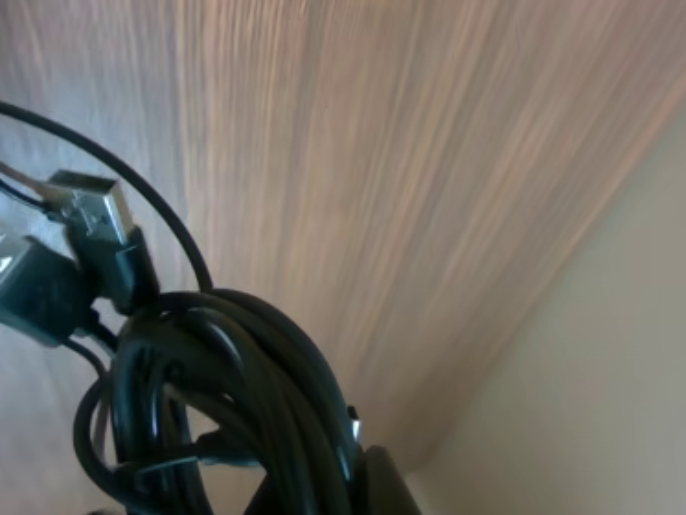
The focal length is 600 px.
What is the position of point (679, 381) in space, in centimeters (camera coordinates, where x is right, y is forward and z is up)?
(30.2, 53.4, -11.2)

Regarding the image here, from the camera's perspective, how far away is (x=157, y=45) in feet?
0.685

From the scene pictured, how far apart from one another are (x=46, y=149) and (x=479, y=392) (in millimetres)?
685

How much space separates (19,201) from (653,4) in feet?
1.125

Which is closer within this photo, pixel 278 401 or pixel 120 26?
pixel 278 401

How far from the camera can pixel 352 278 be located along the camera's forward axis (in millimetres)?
404

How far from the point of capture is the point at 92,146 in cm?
22.0

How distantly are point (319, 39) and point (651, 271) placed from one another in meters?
0.414

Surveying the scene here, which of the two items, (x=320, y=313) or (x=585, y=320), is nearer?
(x=320, y=313)

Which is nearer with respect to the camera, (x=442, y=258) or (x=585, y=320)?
(x=442, y=258)

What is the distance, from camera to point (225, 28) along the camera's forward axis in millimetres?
217

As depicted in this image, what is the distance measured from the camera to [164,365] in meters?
0.106

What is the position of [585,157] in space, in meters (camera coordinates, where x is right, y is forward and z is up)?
(0.179, 0.442, 0.074)

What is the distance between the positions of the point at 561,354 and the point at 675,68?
33.5cm

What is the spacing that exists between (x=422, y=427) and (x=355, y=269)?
18.72 inches

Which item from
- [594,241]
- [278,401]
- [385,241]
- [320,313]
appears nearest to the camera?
[278,401]

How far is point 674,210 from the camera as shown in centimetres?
49.5

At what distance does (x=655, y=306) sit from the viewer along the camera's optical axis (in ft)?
1.755

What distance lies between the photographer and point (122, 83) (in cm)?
21.3

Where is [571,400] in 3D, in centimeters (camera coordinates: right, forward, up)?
(25.2, 65.9, -15.8)

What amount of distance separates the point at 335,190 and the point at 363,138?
0.035 m

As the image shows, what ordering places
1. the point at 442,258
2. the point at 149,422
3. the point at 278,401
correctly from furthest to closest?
1. the point at 442,258
2. the point at 149,422
3. the point at 278,401

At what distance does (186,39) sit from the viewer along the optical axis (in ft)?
0.698
